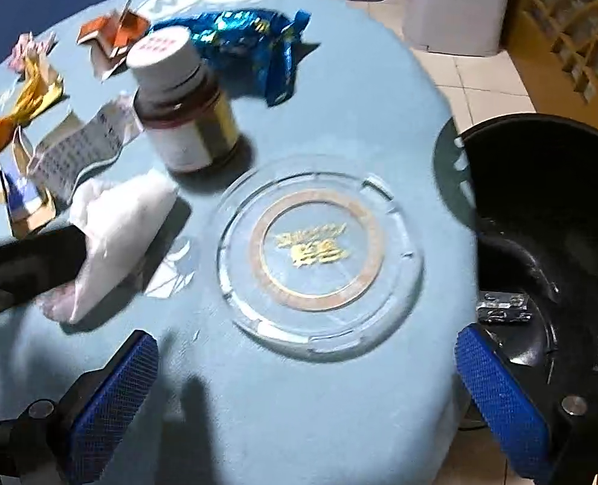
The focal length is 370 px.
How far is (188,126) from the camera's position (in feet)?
0.494

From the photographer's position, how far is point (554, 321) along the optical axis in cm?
34.9

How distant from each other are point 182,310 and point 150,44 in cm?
11.5

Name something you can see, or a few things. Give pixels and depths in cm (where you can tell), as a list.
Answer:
- black bin (585,261): 27.1 cm
- glass ashtray (319,249)

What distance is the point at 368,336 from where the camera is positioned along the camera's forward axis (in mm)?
139

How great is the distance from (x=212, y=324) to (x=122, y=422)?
0.067 m

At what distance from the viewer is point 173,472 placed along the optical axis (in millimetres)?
119

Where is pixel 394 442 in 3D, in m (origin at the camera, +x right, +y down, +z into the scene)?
(0.034, 0.074, 0.119)

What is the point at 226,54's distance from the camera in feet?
0.650

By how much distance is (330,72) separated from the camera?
214mm

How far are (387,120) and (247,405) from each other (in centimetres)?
15.7

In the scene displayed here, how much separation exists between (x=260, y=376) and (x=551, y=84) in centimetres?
113.8

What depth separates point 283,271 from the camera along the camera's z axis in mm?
155

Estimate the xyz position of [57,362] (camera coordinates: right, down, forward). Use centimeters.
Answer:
(-11.5, 5.9, 14.3)

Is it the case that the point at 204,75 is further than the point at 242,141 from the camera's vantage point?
No

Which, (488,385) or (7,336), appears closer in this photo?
(488,385)

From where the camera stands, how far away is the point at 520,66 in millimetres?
1013

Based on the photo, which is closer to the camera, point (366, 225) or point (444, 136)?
point (366, 225)
